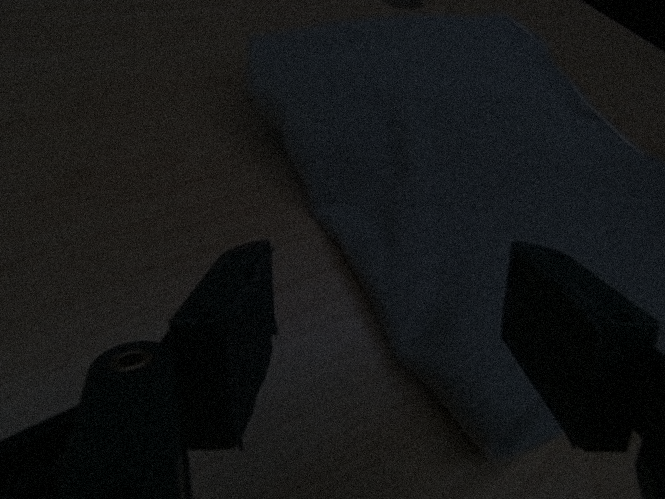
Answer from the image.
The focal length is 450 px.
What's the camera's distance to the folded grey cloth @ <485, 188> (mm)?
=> ~234 mm
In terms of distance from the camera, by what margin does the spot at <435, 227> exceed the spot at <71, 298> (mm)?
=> ~40 mm
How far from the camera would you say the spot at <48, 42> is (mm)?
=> ~276 mm
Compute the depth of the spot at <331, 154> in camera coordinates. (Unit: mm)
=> ~221 mm
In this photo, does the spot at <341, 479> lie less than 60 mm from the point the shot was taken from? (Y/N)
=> N
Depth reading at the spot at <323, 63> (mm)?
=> ~247 mm
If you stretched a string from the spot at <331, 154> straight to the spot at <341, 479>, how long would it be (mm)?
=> ~142 mm
